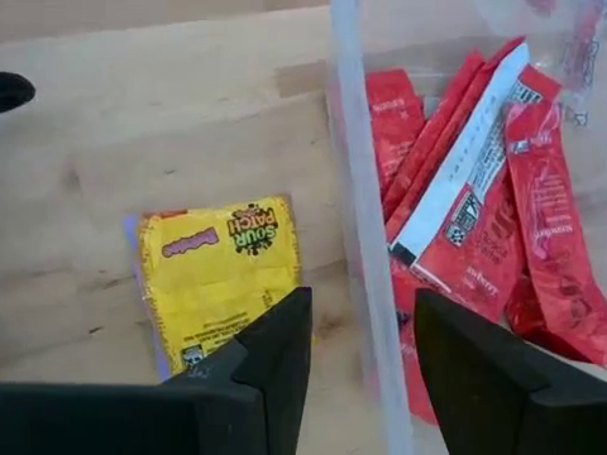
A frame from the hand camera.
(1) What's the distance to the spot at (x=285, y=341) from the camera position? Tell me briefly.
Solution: About 2.8 inches.
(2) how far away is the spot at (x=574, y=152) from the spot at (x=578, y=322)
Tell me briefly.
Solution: Roughly 4.5 inches in a straight line.
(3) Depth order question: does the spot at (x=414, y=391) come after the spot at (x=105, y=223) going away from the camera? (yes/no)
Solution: yes
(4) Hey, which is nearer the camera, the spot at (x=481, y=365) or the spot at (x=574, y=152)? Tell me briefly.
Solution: It looks like the spot at (x=481, y=365) is nearer.
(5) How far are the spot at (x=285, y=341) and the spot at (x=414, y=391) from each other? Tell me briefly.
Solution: That's roughly 7.0 inches.
